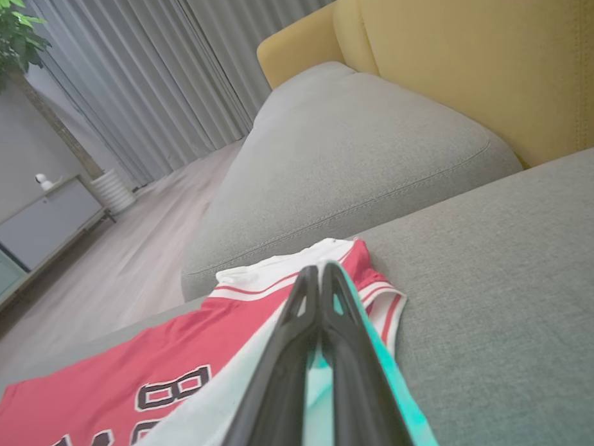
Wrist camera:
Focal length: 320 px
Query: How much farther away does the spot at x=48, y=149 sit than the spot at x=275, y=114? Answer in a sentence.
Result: Taking the spot at x=275, y=114 as the reference, the spot at x=48, y=149 is farther away by 1.65 m.
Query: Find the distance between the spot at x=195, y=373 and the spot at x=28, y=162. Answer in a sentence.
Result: The spot at x=195, y=373 and the spot at x=28, y=162 are 3.22 m apart.
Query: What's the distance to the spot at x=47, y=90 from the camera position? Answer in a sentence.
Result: The spot at x=47, y=90 has a depth from the camera of 3.30 m.
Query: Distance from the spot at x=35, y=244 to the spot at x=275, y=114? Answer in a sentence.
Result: A straight line from the spot at x=275, y=114 to the spot at x=35, y=244 would be 1.97 m long.
